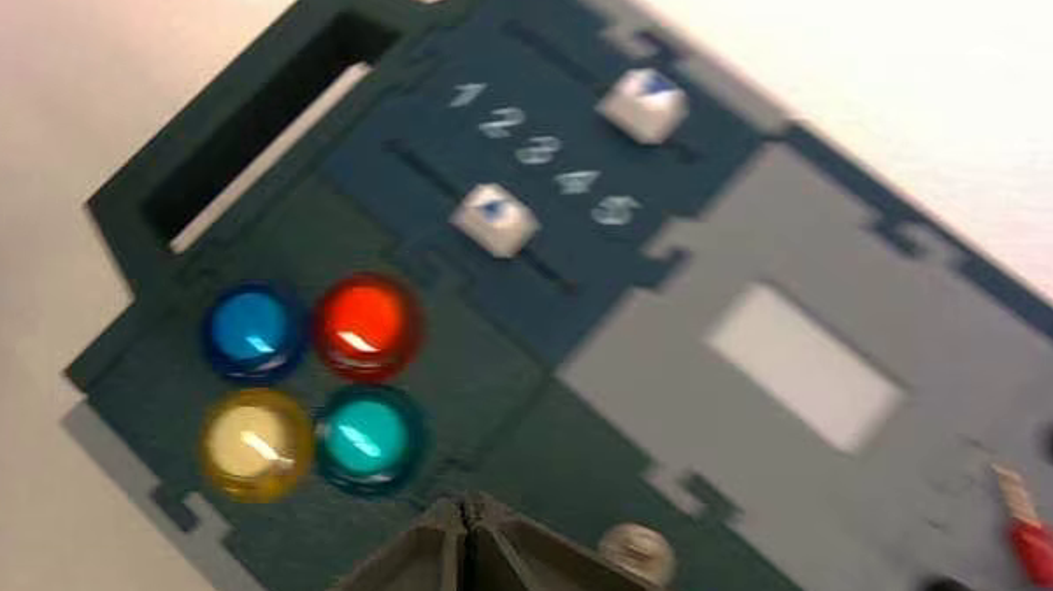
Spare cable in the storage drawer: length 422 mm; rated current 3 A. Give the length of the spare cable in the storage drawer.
The spare cable in the storage drawer is 422 mm long.
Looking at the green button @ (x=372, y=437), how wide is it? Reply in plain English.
The green button @ (x=372, y=437) is approximately 0.032 metres in width.
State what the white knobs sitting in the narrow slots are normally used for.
They are normally slid along their slots to adjust a setting or move to a chosen position.
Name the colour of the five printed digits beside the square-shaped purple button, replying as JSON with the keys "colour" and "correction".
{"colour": "white", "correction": "There is no square purple button; the digits are printed between two sliders with white knobs."}
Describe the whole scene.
A dark panel made of interlocking sections lies at an angle on a pale surface, next to a grey section with a light rectangle on it. The panel has a cluster of four round coloured buttons, two sliders with white knobs beside a row of digits, and a long dark recess. The tips of a gripper show at the bottom edge, and part of a red object is visible at the right.
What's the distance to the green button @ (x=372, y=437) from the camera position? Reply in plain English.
The estimated depth of the green button @ (x=372, y=437) from the camera is 0.207 metres.
